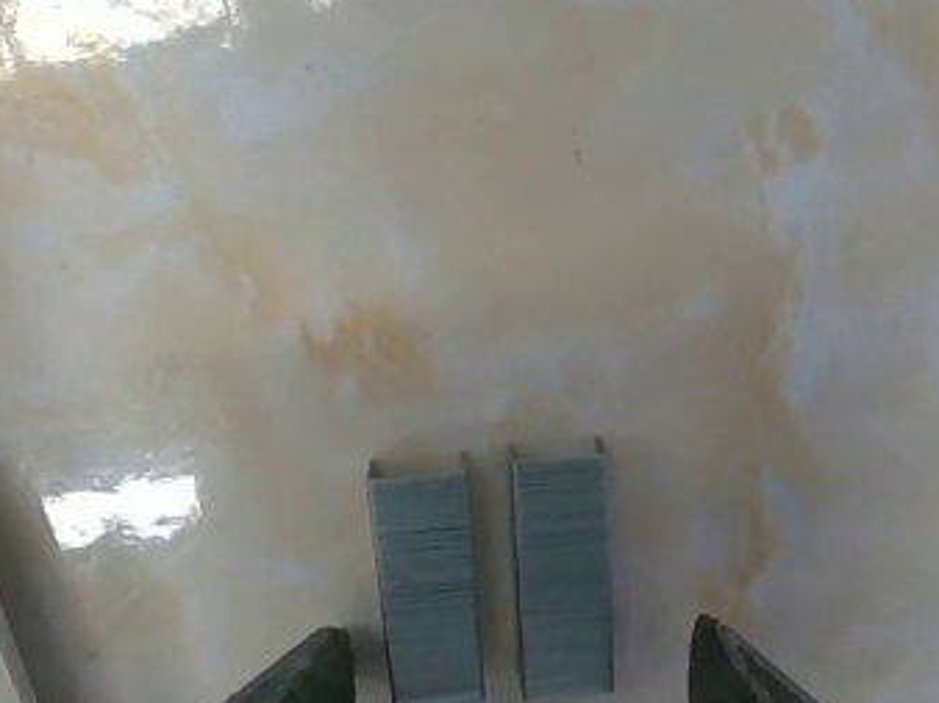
1. hmm, the short grey strip at (423, 534)... left of my hand or right?
left
2. Report the distance the short grey strip at (423, 534) lies ahead of the fingertips along the gripper's heading.
0.3 inches
